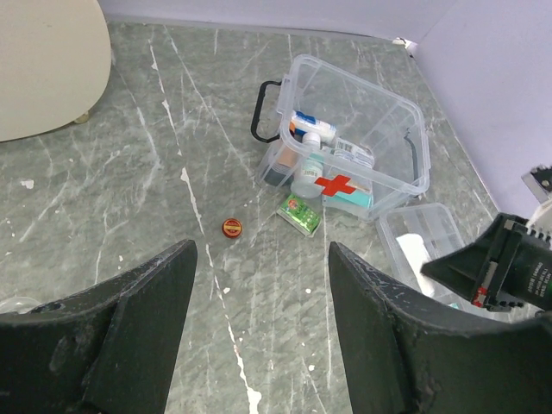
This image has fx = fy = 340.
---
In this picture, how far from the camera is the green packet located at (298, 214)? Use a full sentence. The scene depth at the green packet located at (298, 214) is 47.6 cm.
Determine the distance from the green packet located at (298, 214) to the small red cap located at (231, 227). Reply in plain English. Straight-line distance, the green packet located at (298, 214) to the small red cap located at (231, 227): 9.7 cm.
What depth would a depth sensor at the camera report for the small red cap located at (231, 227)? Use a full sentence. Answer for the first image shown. The camera sees the small red cap located at (231, 227) at a depth of 44.7 cm.
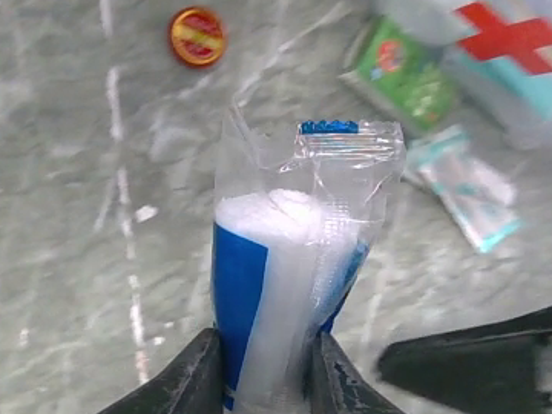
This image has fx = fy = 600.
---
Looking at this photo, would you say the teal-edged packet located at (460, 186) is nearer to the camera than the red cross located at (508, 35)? Nope
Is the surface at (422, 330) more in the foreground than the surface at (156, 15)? Nope
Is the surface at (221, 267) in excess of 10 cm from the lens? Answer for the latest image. Yep
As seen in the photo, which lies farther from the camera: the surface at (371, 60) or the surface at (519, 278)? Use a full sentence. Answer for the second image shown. Depth comparison of the surface at (371, 60) and the surface at (519, 278): the farther is the surface at (519, 278).
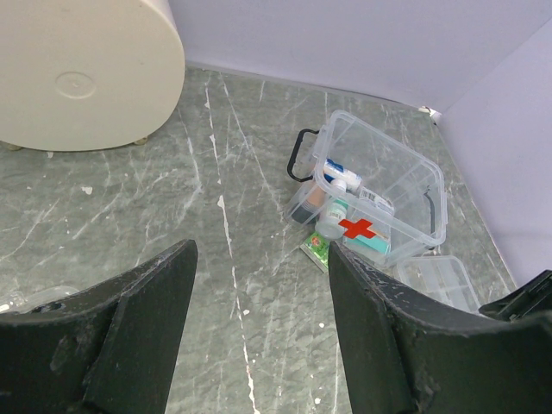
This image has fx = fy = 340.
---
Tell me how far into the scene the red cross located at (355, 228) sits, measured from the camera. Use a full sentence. From the lens, the red cross located at (355, 228) is about 50.6 cm away.
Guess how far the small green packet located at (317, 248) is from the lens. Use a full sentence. Measured from the camera, the small green packet located at (317, 248) is 51.4 cm away.
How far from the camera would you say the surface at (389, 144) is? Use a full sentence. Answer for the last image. The depth of the surface at (389, 144) is 54.4 cm.
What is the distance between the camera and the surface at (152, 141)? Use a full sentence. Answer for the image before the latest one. The camera is separated from the surface at (152, 141) by 27.5 cm.
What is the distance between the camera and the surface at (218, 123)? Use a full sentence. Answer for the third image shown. The estimated depth of the surface at (218, 123) from the camera is 57.8 cm.
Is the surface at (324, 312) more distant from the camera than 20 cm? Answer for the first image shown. Yep
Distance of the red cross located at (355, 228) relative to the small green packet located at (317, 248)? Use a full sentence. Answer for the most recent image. A string stretched from the small green packet located at (317, 248) to the red cross located at (355, 228) would measure 6.4 cm.
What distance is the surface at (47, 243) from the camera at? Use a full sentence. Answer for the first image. Judging by eye, the surface at (47, 243) is 36.6 cm from the camera.
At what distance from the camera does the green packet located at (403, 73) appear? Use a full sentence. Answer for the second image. The green packet located at (403, 73) has a depth from the camera of 31.1 cm.
